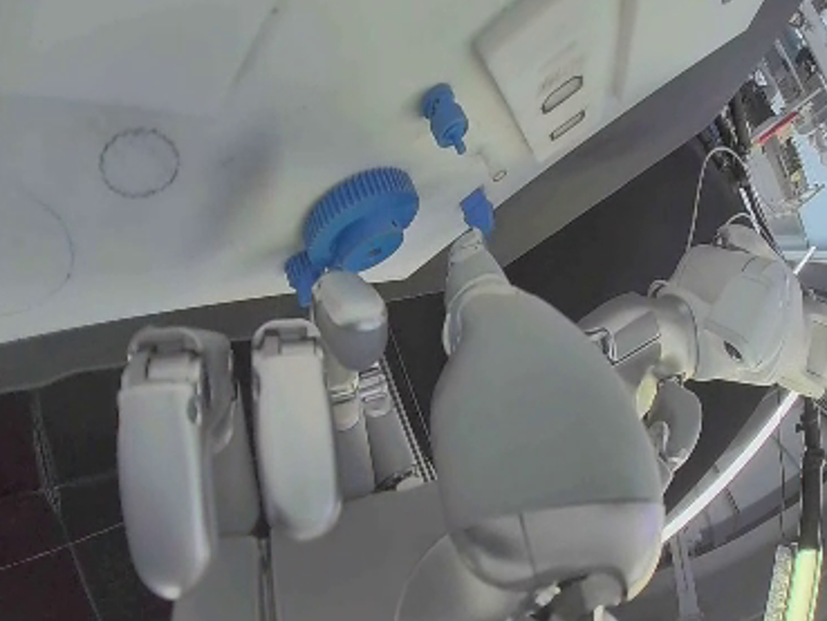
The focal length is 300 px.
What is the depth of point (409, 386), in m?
0.952
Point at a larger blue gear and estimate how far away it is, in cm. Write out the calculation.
Pixel: (364, 218)
Opposite edges: (309, 248), (415, 195)
Apparent size = √((415 - 309)² + (248 - 195)²) = 119 px
True size ≈ 5.7 cm
Depth = focal length · true size / apparent size = 300 · 5.7 / 119 = 14.4 cm
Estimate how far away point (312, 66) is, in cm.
7.3
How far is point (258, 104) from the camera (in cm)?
7.3
